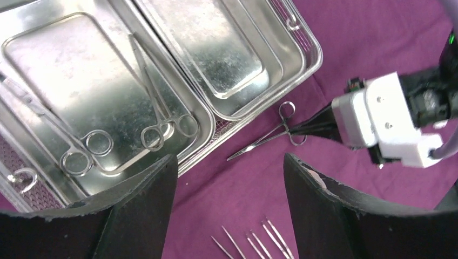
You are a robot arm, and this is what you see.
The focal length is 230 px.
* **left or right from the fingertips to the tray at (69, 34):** Left.
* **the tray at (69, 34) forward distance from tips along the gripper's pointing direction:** 6.5 inches.
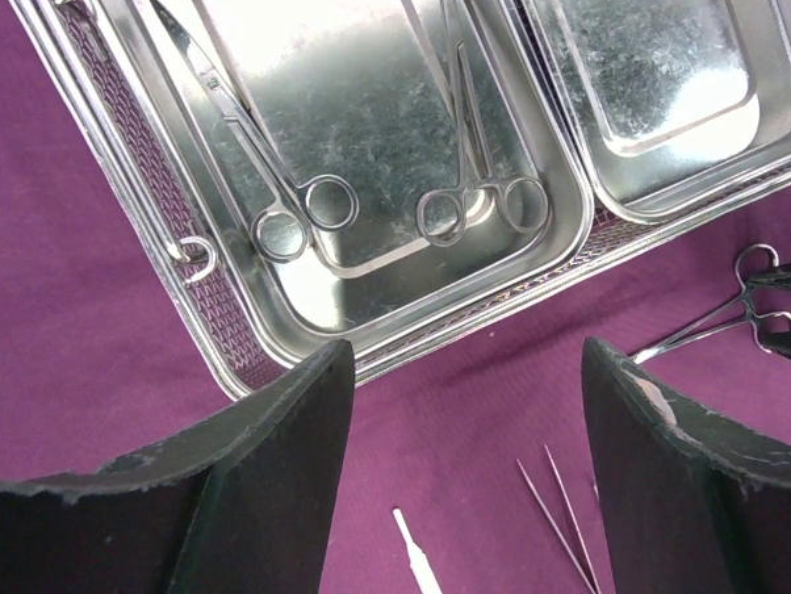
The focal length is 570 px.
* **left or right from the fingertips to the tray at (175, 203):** Left.
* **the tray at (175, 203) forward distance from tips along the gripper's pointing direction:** 3.3 inches.
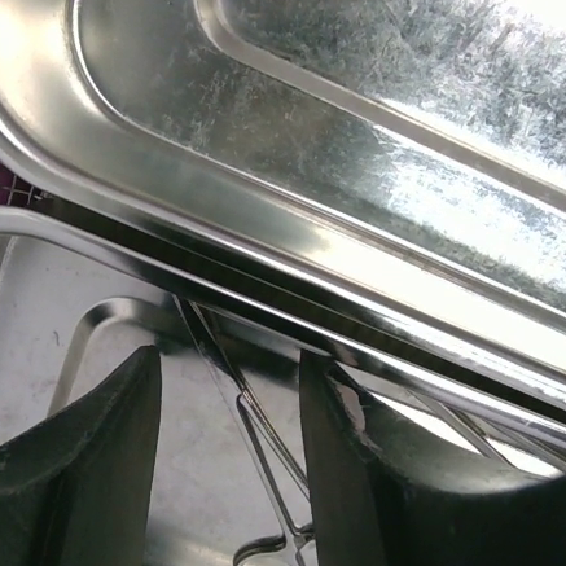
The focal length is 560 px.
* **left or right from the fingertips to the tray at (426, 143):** Right.
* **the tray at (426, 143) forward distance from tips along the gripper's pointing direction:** 1.2 inches.
